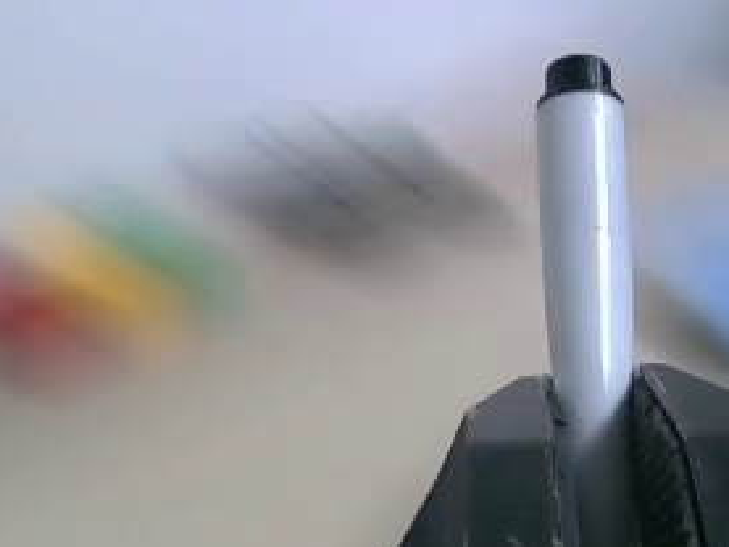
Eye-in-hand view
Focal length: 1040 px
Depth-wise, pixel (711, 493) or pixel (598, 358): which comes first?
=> pixel (711, 493)
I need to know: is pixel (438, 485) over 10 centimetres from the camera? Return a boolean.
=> false
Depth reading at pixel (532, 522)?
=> 7.0 centimetres
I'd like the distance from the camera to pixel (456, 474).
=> 7.8 centimetres
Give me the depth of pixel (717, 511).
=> 6.7 centimetres
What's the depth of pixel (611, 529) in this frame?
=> 8.5 centimetres
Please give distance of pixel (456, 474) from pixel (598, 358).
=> 2.1 centimetres
